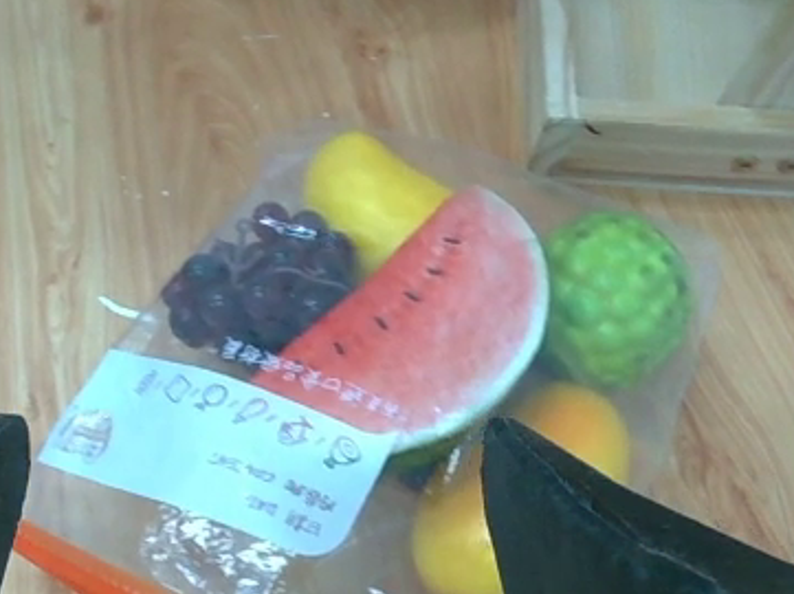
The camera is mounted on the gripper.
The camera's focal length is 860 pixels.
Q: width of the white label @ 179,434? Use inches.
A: Edge to edge, the white label @ 179,434 spans 2.0 inches.
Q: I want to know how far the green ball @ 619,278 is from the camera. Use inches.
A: In this image, the depth of the green ball @ 619,278 is roughly 14.0 inches.
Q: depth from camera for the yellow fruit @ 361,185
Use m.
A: In camera coordinates, the yellow fruit @ 361,185 has a depth of 0.398 metres.
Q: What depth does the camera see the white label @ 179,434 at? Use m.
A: The range from the camera to the white label @ 179,434 is 0.316 metres.
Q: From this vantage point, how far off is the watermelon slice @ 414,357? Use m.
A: The watermelon slice @ 414,357 has a depth from the camera of 0.328 metres.
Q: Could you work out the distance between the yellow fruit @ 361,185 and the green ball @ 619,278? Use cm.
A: The actual distance between the yellow fruit @ 361,185 and the green ball @ 619,278 is close to 12.1 centimetres.
